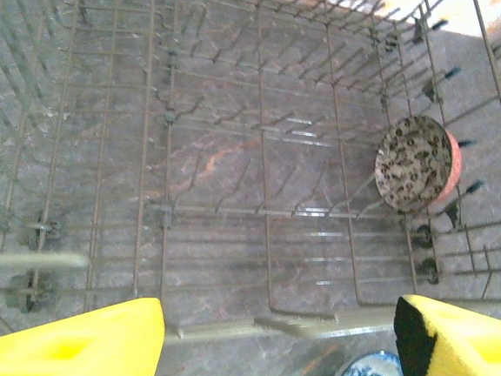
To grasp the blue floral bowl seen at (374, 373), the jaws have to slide right.
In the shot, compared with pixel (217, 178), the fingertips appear lower.
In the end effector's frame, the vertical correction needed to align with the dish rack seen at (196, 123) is 4.0cm down.
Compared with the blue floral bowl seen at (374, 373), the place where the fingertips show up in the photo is higher.
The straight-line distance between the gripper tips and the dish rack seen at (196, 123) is 35.8cm.
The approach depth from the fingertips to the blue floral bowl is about 18.9cm.
